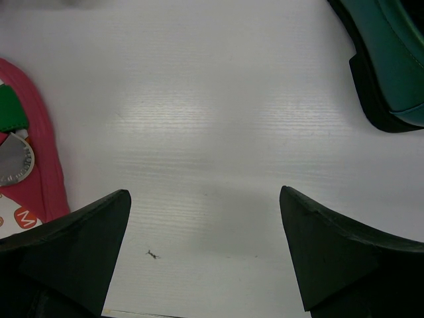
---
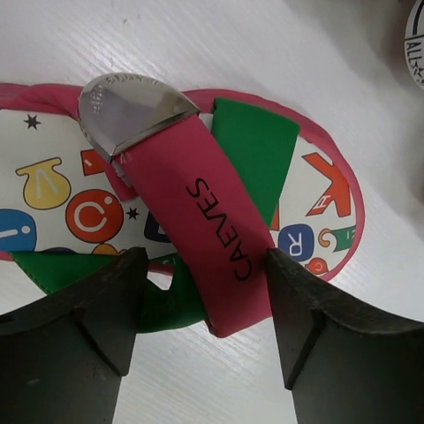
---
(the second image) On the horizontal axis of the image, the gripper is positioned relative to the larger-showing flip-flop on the right.
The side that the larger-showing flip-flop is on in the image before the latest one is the left.
